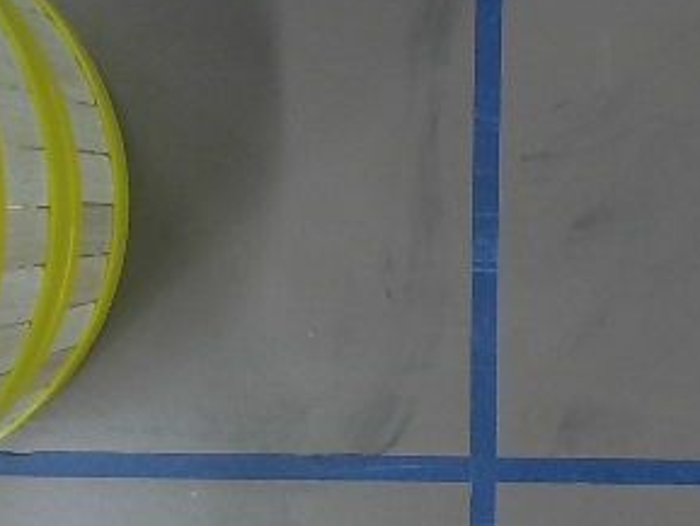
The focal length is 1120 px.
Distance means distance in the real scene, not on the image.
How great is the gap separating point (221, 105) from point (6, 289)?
0.125 meters

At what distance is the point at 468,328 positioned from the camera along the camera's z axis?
42.2cm

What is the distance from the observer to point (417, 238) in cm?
42.3

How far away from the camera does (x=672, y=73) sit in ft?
1.341

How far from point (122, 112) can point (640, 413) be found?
0.226m

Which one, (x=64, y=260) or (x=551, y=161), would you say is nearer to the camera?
(x=64, y=260)

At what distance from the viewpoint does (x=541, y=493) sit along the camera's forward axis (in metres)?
0.421

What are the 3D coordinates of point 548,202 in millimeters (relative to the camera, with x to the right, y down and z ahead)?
(74, -23, 416)

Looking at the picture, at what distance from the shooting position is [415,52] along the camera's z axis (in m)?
0.420

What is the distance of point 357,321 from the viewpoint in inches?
16.79

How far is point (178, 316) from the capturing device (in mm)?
434

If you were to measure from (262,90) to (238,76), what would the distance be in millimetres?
10

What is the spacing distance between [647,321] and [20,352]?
0.220m

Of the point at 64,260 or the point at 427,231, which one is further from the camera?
the point at 427,231

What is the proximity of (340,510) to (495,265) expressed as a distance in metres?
0.111

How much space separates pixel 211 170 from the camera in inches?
16.94

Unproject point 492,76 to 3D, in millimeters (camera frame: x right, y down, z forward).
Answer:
(53, -69, 417)

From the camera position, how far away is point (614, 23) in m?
0.411

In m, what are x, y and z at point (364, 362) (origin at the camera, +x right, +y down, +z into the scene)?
(0.006, 0.038, 0.427)

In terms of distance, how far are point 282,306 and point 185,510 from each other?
0.088 m
